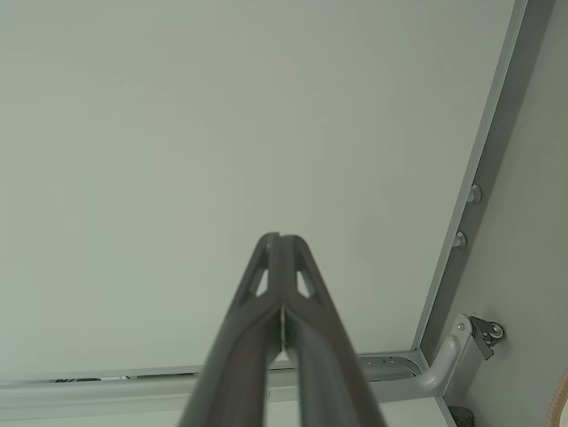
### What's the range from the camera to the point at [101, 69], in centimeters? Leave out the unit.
55.5

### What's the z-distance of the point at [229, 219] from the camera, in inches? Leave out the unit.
28.0

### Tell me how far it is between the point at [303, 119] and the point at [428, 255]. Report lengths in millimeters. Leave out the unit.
391

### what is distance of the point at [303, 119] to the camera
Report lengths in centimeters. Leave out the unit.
63.4

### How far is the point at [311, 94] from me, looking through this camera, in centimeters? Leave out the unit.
61.4

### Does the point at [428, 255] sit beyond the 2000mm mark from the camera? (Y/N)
N

